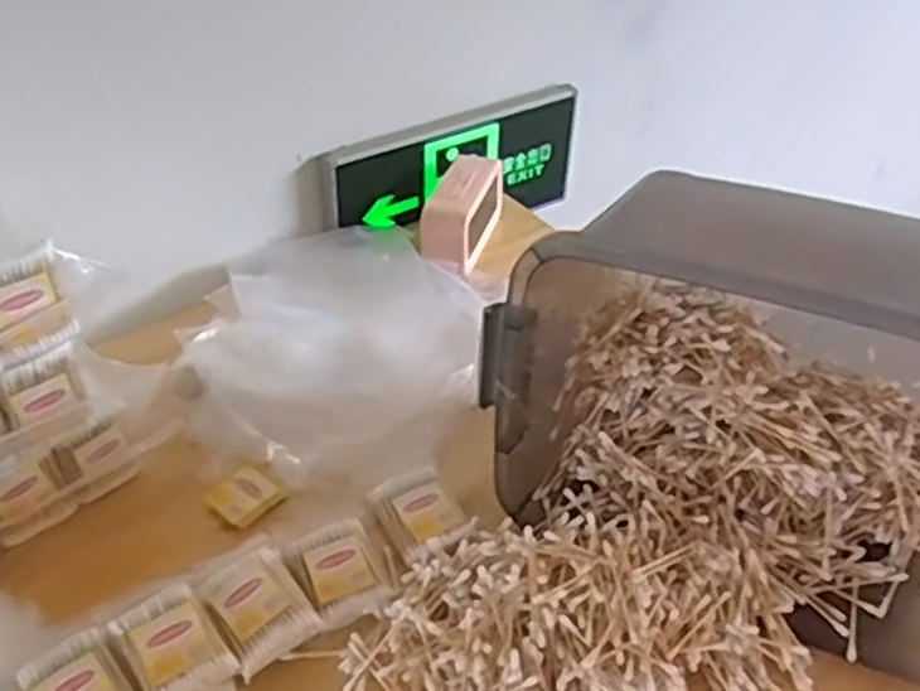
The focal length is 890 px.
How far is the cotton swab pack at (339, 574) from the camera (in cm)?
63.0
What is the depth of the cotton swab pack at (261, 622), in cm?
60.1
